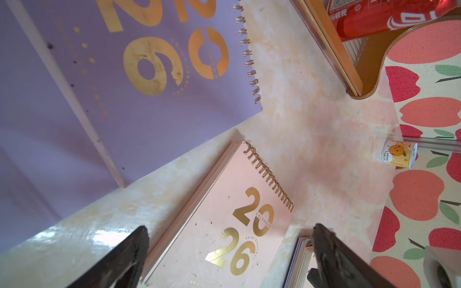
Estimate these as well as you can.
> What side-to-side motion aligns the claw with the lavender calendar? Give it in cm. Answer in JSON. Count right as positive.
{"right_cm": -5.2}
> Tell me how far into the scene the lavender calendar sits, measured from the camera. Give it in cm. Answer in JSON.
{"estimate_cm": 10.7}
